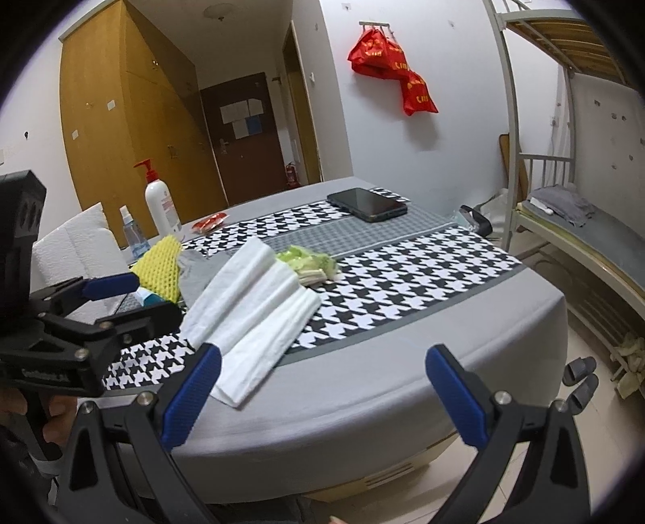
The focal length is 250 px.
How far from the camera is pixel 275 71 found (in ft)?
9.19

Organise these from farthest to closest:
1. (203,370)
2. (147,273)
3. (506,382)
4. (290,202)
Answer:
1. (290,202)
2. (147,273)
3. (506,382)
4. (203,370)

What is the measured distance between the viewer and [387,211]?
0.36 meters

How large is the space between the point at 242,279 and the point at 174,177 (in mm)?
2073

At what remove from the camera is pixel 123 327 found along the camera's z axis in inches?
3.55

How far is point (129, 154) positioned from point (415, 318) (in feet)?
5.58

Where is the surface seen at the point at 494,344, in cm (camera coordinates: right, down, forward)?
(13.0, 5.3, 14.9)

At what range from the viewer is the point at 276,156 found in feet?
11.70

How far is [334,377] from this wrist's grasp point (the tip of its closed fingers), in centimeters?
4.7

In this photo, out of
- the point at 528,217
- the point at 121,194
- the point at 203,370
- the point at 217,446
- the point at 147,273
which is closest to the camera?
the point at 203,370

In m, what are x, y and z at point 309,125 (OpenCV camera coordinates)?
(-0.155, -1.695, 2.447)

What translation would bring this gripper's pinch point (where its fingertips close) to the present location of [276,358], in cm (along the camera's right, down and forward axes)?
(-3.6, 2.6, 4.6)

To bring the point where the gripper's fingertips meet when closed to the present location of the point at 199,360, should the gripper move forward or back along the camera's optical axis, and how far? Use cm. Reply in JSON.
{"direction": "back", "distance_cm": 3.8}

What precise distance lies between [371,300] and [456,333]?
0.08 meters

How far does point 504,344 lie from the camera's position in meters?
0.15

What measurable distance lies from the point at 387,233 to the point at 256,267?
185 millimetres

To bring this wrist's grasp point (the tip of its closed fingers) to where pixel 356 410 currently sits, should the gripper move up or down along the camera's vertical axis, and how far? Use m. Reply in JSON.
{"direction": "down", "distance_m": 0.048}

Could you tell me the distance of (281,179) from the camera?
3.78m

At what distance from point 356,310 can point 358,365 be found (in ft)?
0.19

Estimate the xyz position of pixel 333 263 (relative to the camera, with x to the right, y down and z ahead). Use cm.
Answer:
(1.0, -1.2, 25.2)

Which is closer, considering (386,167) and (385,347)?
(385,347)

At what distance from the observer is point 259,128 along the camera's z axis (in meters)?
3.27

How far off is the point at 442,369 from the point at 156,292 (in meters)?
0.29

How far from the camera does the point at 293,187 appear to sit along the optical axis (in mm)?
3685

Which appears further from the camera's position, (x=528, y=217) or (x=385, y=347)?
(x=528, y=217)

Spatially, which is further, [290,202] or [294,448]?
[290,202]

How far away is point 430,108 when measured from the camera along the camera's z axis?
115.1 centimetres
